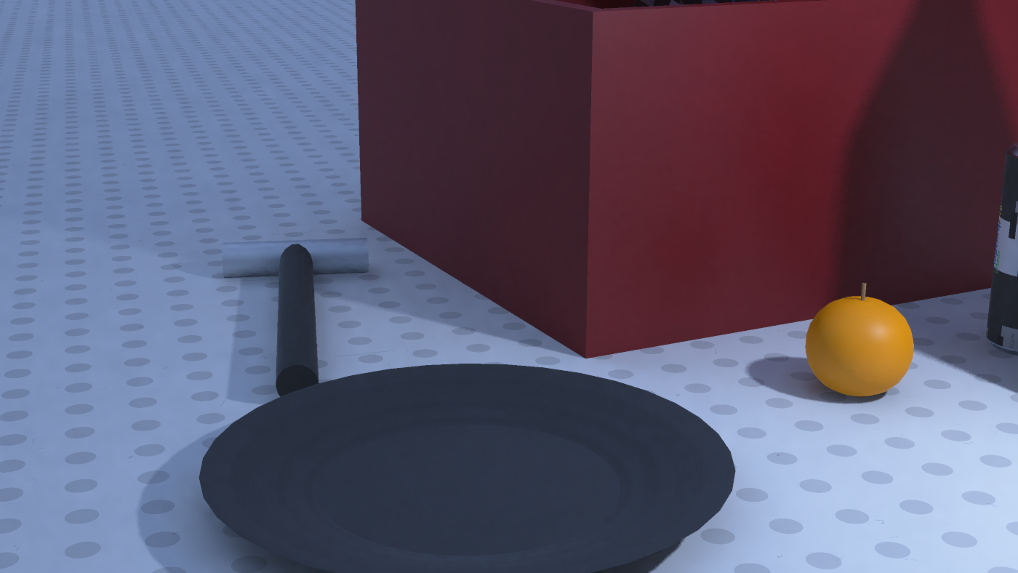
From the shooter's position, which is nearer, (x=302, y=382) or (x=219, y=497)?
(x=219, y=497)

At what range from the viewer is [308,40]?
2.479 m

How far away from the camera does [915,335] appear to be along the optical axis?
0.933m

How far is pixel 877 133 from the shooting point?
948mm

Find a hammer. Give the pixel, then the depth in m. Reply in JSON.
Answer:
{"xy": [295, 294], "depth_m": 0.932}

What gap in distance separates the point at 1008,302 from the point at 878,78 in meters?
0.174

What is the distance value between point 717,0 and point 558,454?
1.740 ft

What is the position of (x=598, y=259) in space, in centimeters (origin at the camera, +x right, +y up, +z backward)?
(5.6, 1.7, -87.1)

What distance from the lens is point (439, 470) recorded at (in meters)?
0.712

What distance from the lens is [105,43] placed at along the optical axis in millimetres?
2428

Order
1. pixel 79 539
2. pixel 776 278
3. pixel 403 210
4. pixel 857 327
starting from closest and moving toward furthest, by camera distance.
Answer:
pixel 79 539, pixel 857 327, pixel 776 278, pixel 403 210

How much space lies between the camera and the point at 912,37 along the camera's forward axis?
93.9 centimetres

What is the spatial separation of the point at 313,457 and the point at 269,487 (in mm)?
48

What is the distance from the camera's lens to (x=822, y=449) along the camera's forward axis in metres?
0.751

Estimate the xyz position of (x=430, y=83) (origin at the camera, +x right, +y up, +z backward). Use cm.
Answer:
(-6.0, 15.5, -105.2)

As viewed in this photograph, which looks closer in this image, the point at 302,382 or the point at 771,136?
the point at 302,382

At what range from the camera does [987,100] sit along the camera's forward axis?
3.236 ft

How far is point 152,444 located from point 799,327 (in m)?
0.444
